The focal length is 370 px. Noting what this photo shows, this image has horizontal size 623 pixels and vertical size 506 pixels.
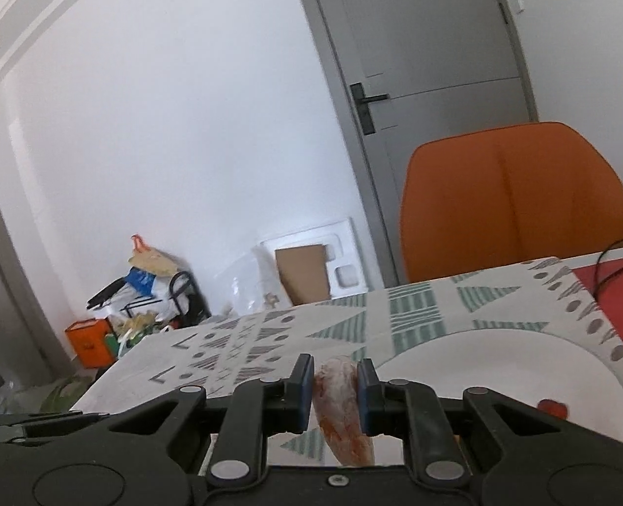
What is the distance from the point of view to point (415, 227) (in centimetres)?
63.3

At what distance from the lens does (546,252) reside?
61.4 centimetres

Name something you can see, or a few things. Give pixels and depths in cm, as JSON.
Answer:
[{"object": "large peeled citrus segment", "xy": [340, 409], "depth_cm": 11.5}, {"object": "wall", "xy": [172, 132], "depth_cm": 171.5}]

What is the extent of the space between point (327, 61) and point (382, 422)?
5.344 feet

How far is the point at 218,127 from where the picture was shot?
5.471 ft

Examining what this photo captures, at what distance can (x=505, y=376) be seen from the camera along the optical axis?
24.5 centimetres

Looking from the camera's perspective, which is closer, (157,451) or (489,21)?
(157,451)

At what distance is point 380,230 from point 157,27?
1.57 metres

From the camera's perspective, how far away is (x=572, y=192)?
57.4cm

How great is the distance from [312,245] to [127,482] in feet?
5.51

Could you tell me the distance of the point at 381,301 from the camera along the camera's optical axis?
0.46 metres

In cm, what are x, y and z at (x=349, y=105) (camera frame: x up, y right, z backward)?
(64.5, 15.5, -151.0)

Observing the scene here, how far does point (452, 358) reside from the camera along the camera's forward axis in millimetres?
273

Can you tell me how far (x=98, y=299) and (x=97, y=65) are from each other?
4.488 ft

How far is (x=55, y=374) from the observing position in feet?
7.47

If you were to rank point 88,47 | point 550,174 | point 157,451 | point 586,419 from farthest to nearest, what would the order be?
1. point 88,47
2. point 550,174
3. point 586,419
4. point 157,451

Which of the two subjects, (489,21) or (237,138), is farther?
(237,138)

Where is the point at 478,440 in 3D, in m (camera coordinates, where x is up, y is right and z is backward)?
(-0.042, 0.038, -0.069)
